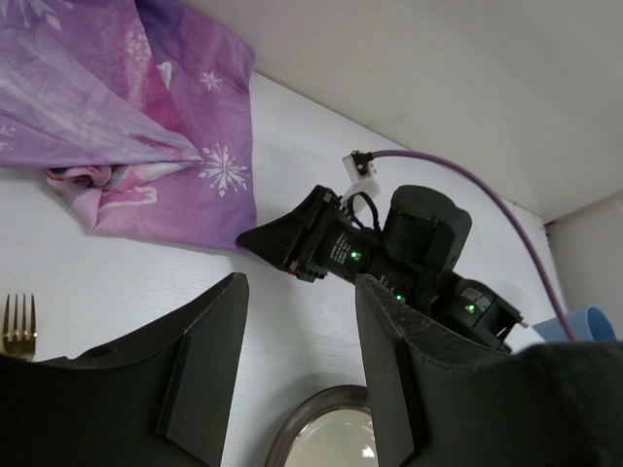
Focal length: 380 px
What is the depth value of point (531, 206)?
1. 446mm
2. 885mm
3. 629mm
2
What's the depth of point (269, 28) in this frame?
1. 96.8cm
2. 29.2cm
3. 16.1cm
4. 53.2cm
4
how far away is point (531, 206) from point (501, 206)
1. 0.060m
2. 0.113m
2
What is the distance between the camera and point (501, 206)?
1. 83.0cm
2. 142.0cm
1
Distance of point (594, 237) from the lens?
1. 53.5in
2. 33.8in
2
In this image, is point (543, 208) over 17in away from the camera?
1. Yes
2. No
1
